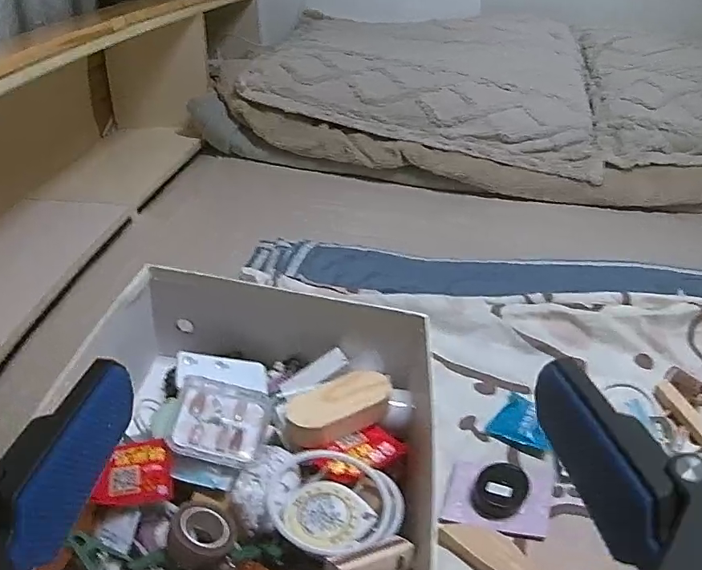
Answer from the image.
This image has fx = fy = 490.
(1) what depth is point column 244, row 62 at
[a] 88.2 cm
[b] 185.3 cm
Solution: a
(2) what depth is point column 452, row 185 at
[a] 183.6 cm
[b] 85.9 cm
[c] 838.7 cm
[d] 392.4 cm
Solution: b
(3) what depth is point column 353, row 315 at
[a] 43.5 cm
[b] 9.9 cm
[c] 20.8 cm
Solution: a
(4) what depth is point column 566, row 72 at
[a] 86.9 cm
[b] 56.4 cm
Solution: a
